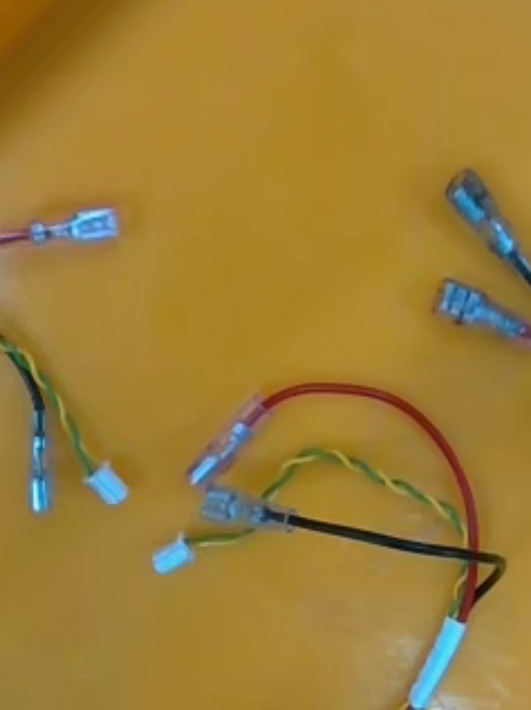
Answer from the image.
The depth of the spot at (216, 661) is 0.200 m.
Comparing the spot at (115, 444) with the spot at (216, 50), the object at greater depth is the spot at (115, 444).
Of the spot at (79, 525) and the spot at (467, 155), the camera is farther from the spot at (79, 525).
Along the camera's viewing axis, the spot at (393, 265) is 0.170 m out.
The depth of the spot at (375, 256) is 0.170 m.
